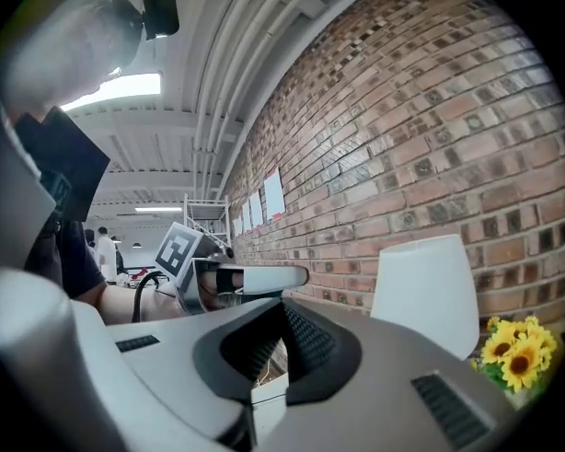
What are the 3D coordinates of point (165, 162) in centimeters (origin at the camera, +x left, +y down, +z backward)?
(221.9, -120.3, -203.5)

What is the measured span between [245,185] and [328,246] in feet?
3.64

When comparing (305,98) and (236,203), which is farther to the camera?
(236,203)

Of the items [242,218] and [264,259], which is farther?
[242,218]

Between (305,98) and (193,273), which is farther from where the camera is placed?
(305,98)

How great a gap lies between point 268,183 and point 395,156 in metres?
0.76

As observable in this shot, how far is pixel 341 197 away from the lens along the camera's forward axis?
1.557ft

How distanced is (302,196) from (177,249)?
58.5 centimetres

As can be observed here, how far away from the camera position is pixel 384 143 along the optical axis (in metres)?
0.33

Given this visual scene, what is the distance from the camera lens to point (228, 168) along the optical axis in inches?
80.22

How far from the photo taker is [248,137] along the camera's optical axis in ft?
4.19

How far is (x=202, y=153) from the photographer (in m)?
1.60

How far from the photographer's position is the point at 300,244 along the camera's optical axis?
674 mm

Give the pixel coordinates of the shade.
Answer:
[427, 287]

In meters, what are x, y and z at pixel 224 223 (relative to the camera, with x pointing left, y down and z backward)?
(0.978, -0.047, -2.261)

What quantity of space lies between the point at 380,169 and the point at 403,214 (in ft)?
0.49

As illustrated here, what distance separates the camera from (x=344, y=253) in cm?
47.0

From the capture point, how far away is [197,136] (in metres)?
1.35
